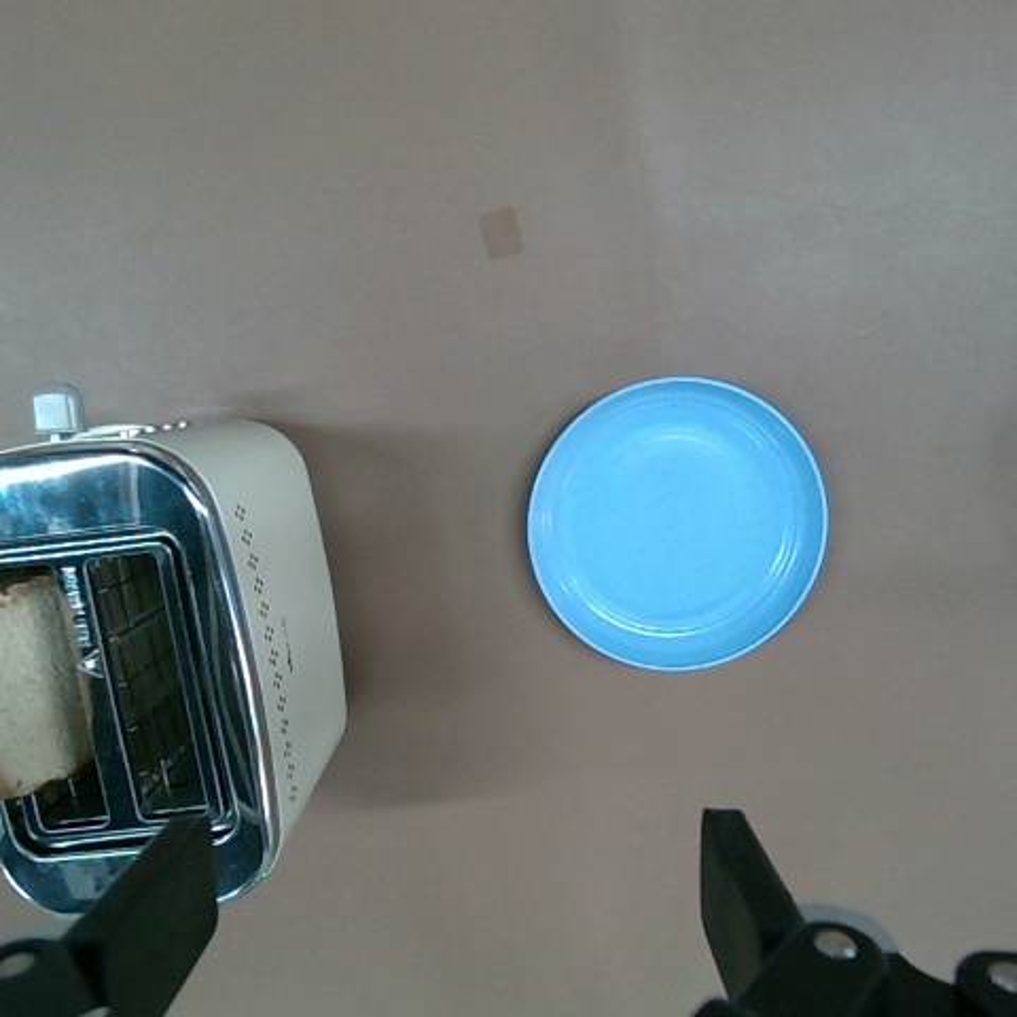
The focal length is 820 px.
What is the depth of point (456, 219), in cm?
53.5
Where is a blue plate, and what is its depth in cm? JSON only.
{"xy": [681, 507], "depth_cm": 55.8}
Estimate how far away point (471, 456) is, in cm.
56.2
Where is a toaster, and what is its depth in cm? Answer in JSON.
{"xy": [176, 530], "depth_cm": 38.8}
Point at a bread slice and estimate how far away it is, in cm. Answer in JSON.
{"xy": [7, 693], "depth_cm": 37.8}
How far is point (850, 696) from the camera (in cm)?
58.8
